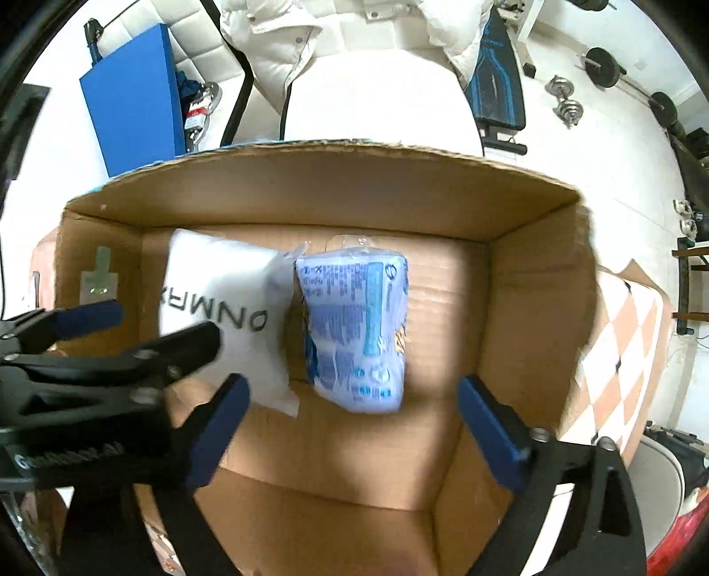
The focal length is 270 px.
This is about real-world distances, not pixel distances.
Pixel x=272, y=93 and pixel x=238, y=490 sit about eighty-one centimetres from each other.
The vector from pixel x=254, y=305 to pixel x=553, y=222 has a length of fifteen centimetres.
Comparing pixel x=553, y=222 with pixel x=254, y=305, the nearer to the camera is pixel x=553, y=222.
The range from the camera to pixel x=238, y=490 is nineteen centimetres.
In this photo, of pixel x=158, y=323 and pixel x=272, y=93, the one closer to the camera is pixel x=158, y=323.
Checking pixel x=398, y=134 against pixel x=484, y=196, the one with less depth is pixel x=484, y=196.
